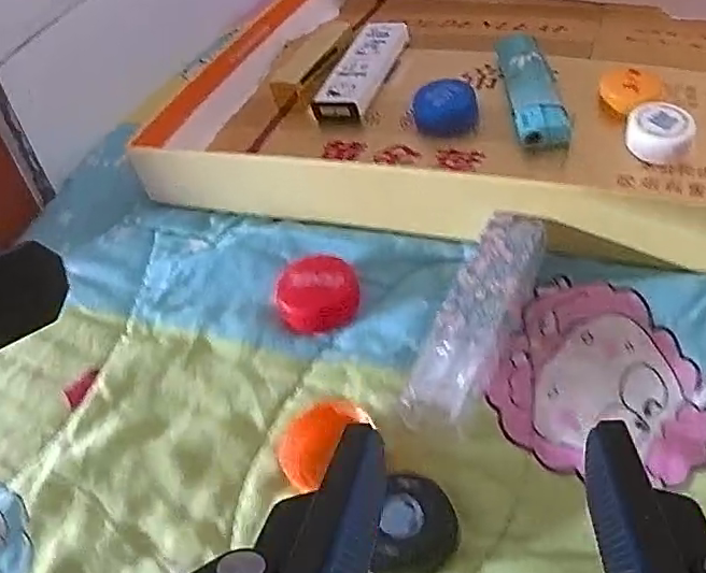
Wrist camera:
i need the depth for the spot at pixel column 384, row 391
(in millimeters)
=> 211 millimeters.
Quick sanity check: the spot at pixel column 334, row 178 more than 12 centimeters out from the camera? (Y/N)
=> Y
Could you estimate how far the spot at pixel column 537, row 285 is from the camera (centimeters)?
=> Its depth is about 22.7 centimeters.
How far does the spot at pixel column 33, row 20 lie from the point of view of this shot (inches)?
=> About 12.2 inches from the camera.
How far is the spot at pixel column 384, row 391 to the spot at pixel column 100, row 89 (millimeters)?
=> ~273 millimeters
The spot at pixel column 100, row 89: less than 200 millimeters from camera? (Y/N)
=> N
